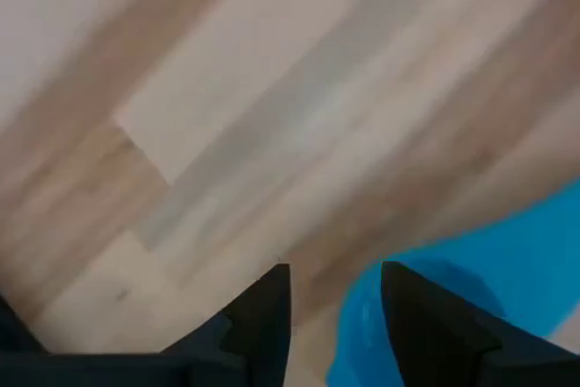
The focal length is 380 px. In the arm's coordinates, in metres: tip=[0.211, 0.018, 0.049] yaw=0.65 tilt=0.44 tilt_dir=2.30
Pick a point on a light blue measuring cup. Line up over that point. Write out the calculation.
Light blue measuring cup: at (483, 296)
Going straight down, the gripper lands at: (329, 270)
Error right in the picture ≈ 0.049 m
Error up in the picture ≈ -0.006 m
Picture right, in the arm's axes = (cos(yaw), sin(yaw)) = (cos(0.65), sin(0.65)) = (0.796, 0.605)
Picture up, in the arm's axes = (-sin(yaw), cos(yaw)) = (-0.605, 0.796)
Move = error right * picture right + error up * picture up = 0.049 * (0.796, 0.605) + (-0.006) * (-0.605, 0.796) = (0.043, 0.025) m
New position = tip + move = (0.211, 0.018) + (0.043, 0.025) = (0.254, 0.043) m
Length of the move = sqrt(0.043^2 + 0.025^2) = 0.050 m
Lined up before the move (within 0.02 m)? 0.050 >= 0.02, so no
